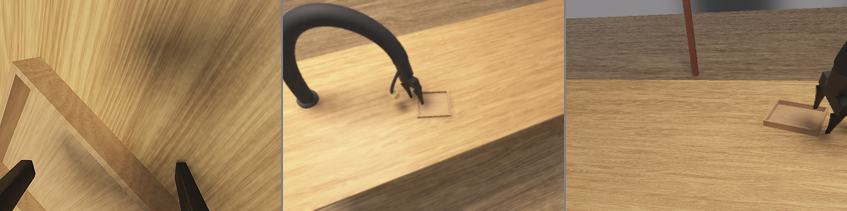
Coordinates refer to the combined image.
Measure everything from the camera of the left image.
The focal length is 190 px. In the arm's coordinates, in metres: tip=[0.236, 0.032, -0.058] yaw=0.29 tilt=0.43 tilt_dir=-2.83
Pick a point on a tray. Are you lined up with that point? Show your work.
Tray: pixel (64, 154)
Spot straight below the gripper: (105, 167)
Error right in the image: about -0.049 m
Error up in the image: about -0.020 m (as if seen from straight overhead; perspective puts the point's pixel above the landing spot)
Image right, in the arm's axes = (cos(yaw), sin(yaw)) = (cos(0.29), sin(0.29)) = (0.958, 0.286)
Image up, in the arm's axes = (-sin(yaw), cos(yaw)) = (-0.286, 0.958)
Move = error right * image right + error up * image up = -0.049 * (0.958, 0.286) + (-0.020) * (-0.286, 0.958) = (-0.041, -0.033) m
Goal = tip + move = (0.236, 0.032) + (-0.041, -0.033) = (0.195, -0.001) m
Distance to move = sqrt((-0.041)^2 + (-0.033)^2) = 0.053 m
Lined up (within 0.02 m)? 0.053 >= 0.02, so no
